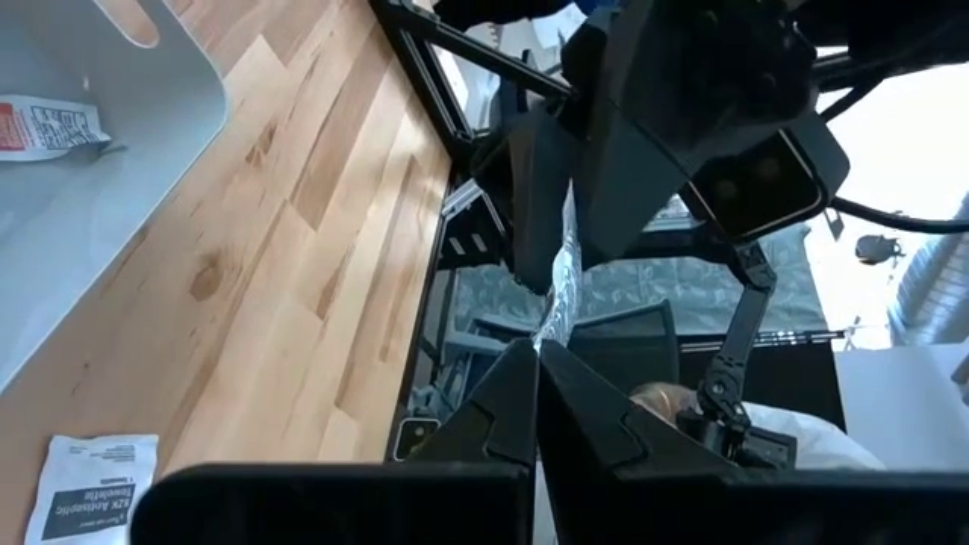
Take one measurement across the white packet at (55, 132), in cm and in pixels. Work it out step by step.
Real size ≈ 2.8 cm
Edges: (55, 100), (55, 156)
Size in pixels = 156 − 100 = 56 px
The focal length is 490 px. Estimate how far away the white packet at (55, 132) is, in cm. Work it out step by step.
Distance = focal length × real size ÷ size in pixels = 490 × 2.8 ÷ 56 = 24.5 cm
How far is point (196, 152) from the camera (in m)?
0.235
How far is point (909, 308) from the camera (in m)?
2.562
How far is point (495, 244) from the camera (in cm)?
85.3
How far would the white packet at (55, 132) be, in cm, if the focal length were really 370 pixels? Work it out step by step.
Distance = focal length × real size ÷ size in pixels = 370 × 2.8 ÷ 56 = 18.5 cm
